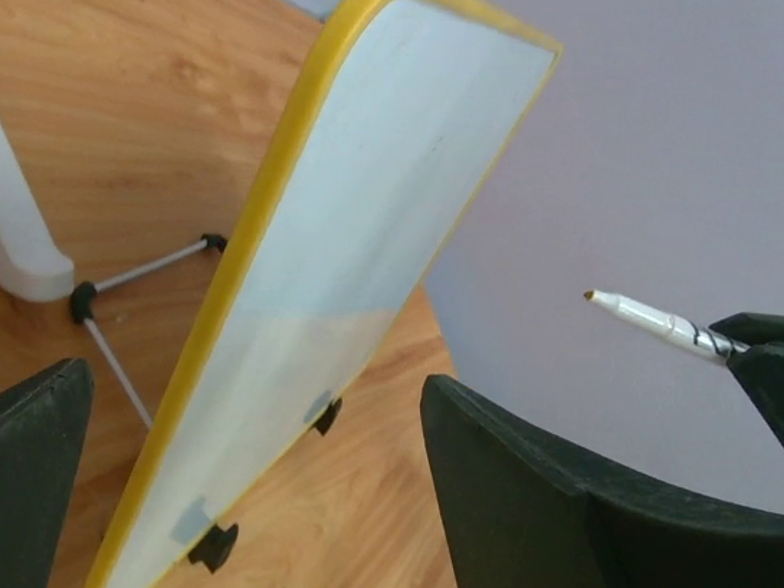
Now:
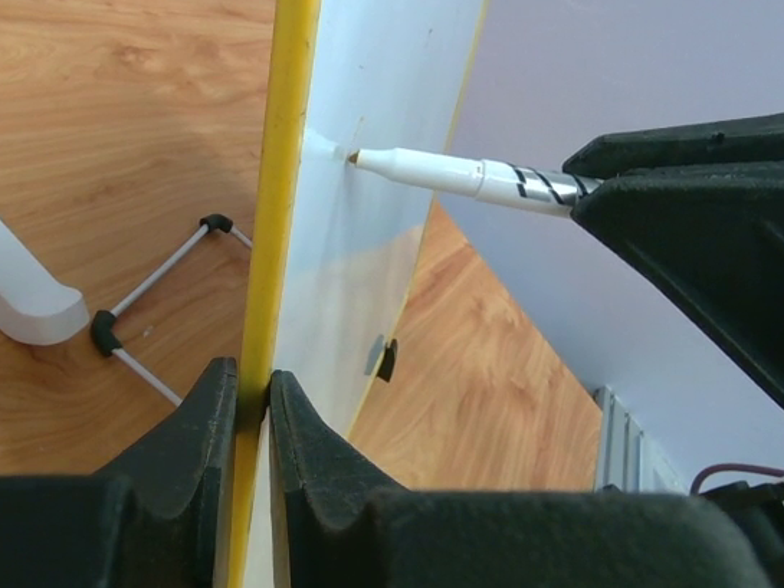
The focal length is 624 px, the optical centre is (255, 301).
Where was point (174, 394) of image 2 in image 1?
[128, 381]
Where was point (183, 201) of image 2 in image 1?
[191, 214]
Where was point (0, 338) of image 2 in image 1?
out of view
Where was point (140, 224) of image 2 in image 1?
[145, 222]
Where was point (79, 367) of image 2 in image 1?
[50, 329]
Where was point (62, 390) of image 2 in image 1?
[28, 344]
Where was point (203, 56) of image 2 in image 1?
[253, 91]
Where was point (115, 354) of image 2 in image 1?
[86, 325]
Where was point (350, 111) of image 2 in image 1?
[338, 187]
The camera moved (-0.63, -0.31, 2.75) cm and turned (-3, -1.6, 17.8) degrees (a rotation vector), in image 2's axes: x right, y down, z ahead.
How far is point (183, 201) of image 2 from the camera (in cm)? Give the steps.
Match in image 1: (191, 214)
Lens distortion: small
Without the rotation = (191, 214) rotated by (3, 1.6, -17.8) degrees = (179, 203)
Shift in x = 179 - 183 = -4 px, too small to triangulate
Depth by eye ≈ 42.8 cm
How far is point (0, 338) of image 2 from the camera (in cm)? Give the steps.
Match in image 1: out of view, so can't triangulate
Depth by eye ≈ 28.3 cm
